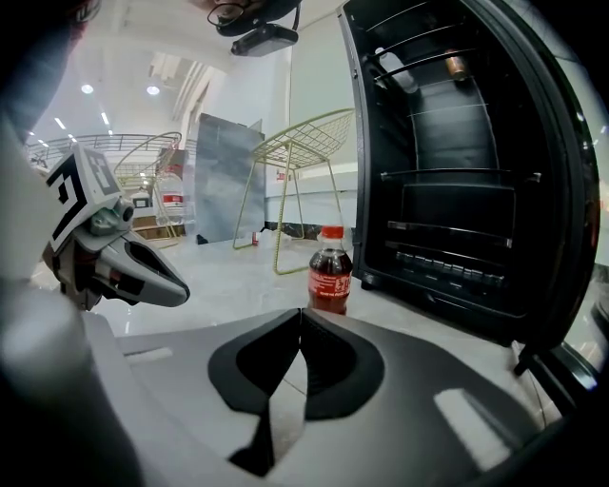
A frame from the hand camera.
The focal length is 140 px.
distance from camera to pixel x=390, y=143? Tell me briefly. -> Around 0.293 m.
Camera distance of pixel x=219, y=157? Tell me briefly. -> Close to 0.768 m.
Between pixel x=205, y=240 and pixel x=414, y=312, which is at greater depth? Tell me briefly. -> Pixel x=205, y=240 is deeper.
Looking at this photo, what's the depth of pixel x=243, y=273? Tell me briefly. -> Depth: 0.412 m.
Find which of pixel x=189, y=160 and pixel x=422, y=185 lies farther from the camera. Tell me briefly. -> The more distant is pixel x=189, y=160.
If you measured straight from pixel x=390, y=143 to pixel x=189, y=160 with a ruler, what would you get? Tell me briefly. -> 1.130 m or so.
If I drew a straight line from pixel x=243, y=273 to pixel x=205, y=240, how long would it be? Tell me briefly. -> They're about 0.559 m apart.
